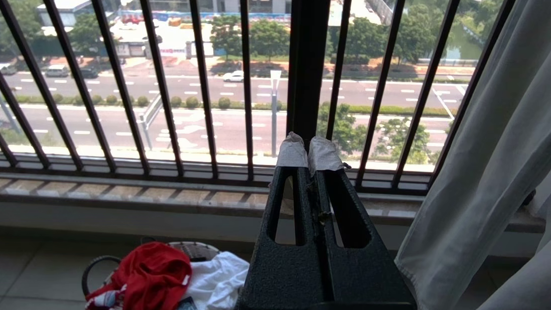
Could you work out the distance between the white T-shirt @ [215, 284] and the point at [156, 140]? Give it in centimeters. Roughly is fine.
56 centimeters
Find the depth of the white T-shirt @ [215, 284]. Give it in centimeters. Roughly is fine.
82 centimeters
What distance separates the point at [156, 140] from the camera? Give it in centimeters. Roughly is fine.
114 centimeters
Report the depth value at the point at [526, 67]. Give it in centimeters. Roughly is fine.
45 centimeters
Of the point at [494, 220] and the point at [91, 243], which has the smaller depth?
the point at [494, 220]
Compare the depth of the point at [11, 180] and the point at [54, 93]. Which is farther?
the point at [11, 180]
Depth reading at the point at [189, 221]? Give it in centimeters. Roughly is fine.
120 centimeters
